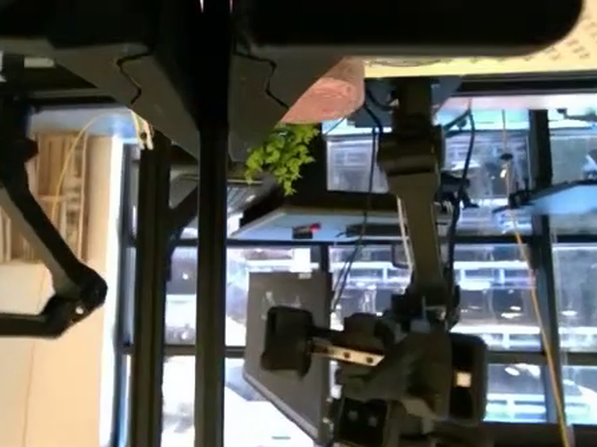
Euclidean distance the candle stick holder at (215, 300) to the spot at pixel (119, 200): 350 centimeters
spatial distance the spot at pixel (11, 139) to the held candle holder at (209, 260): 69 centimeters
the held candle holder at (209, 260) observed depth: 8 centimeters
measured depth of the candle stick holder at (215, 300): 8 centimeters
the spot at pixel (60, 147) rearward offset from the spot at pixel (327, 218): 214 centimeters
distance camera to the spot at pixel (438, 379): 32 centimeters
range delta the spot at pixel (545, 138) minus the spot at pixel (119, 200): -114 centimeters
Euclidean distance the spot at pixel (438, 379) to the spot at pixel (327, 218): 71 centimeters
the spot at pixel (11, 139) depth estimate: 62 centimeters
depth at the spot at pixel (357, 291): 310 centimeters
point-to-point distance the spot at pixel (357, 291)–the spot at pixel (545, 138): 151 centimeters
